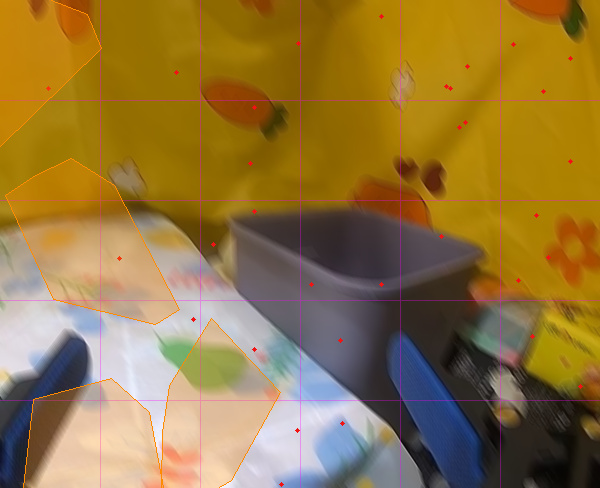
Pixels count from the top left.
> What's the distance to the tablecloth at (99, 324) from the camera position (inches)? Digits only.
12.9
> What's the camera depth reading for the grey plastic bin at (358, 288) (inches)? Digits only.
10.1
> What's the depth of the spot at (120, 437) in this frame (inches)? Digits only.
8.2
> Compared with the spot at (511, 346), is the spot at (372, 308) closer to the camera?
Yep.
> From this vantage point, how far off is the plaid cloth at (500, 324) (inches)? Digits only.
16.1
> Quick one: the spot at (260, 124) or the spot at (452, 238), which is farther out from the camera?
spot at (260, 124)
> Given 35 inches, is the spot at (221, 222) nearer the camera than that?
Yep.
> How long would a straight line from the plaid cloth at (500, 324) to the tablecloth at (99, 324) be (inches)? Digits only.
18.6
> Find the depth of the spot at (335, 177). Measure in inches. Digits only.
27.4
